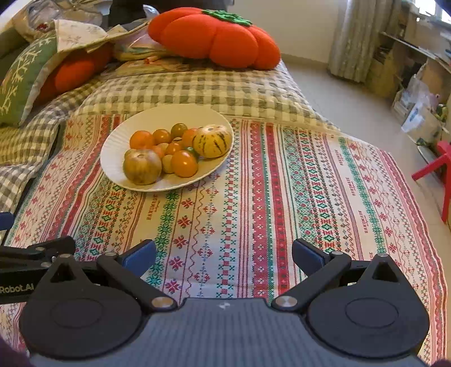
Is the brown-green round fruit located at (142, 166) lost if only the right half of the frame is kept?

yes

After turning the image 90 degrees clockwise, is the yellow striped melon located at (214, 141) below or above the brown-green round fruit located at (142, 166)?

below

